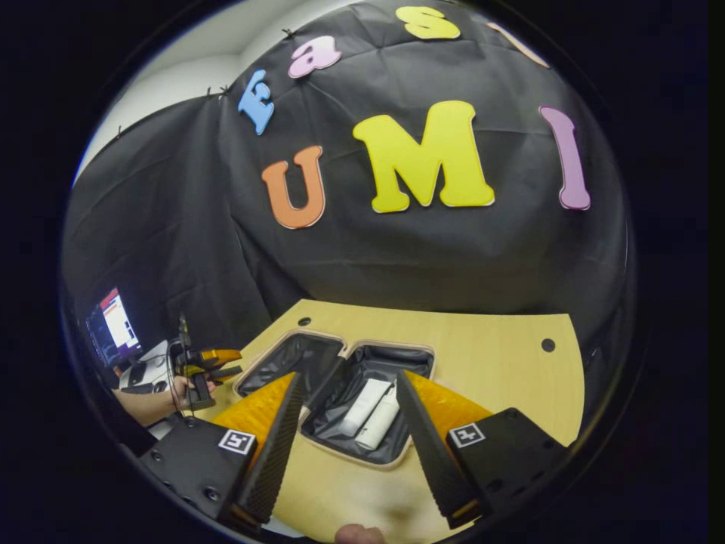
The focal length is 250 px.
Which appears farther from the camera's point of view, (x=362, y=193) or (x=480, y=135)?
(x=362, y=193)

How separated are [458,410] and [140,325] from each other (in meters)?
1.133

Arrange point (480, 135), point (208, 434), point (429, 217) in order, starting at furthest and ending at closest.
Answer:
point (429, 217) → point (480, 135) → point (208, 434)

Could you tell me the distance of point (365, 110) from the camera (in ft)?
2.176

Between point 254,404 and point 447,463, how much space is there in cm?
9.3

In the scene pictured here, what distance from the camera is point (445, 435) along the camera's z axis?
0.075 metres

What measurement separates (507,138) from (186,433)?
0.829 meters

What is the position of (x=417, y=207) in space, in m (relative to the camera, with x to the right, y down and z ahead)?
(0.176, -0.235, 0.757)

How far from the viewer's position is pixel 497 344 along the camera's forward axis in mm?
608

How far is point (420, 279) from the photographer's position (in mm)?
866

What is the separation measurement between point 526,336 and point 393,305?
527mm

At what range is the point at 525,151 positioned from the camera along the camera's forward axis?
50.3cm

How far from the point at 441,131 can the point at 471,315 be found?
26.16 inches

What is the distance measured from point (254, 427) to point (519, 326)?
2.595 ft

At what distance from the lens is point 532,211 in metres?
0.579

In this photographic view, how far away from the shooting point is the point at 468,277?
0.777 meters

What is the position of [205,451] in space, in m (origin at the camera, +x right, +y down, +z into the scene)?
(-0.053, 0.069, 0.049)

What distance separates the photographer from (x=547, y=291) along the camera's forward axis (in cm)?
65.4

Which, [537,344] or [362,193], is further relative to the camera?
[362,193]

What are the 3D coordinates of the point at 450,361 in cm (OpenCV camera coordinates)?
(24.3, 26.5, 60.0)

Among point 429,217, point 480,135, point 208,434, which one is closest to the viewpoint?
point 208,434

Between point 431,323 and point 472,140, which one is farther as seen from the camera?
point 431,323

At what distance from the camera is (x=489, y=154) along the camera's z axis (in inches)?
22.28
